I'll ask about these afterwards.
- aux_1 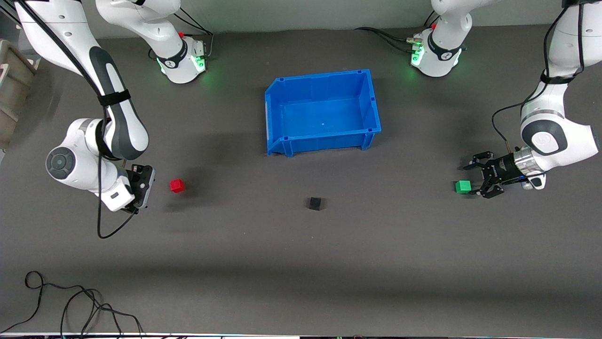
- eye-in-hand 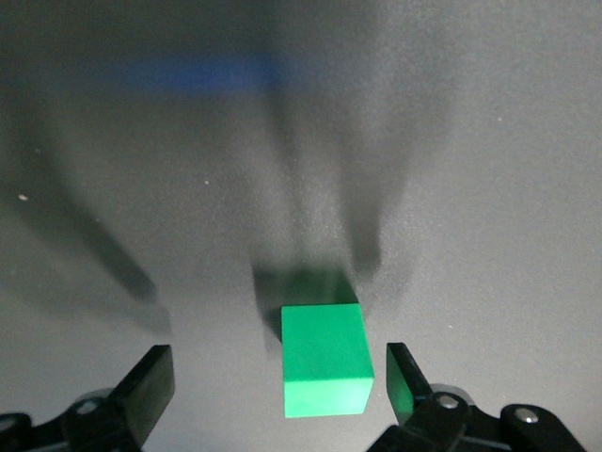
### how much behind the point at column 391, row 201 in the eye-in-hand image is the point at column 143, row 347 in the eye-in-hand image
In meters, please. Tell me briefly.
0.052 m behind.

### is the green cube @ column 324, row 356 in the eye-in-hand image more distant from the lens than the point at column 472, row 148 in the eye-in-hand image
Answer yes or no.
yes

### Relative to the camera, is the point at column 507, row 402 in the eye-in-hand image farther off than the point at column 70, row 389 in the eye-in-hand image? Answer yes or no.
yes

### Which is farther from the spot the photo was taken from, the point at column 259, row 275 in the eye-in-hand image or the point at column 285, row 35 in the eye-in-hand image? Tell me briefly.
The point at column 259, row 275 in the eye-in-hand image is the more distant one.

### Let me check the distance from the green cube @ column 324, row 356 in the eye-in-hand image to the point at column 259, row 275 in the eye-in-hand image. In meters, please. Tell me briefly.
Just about 0.041 m.

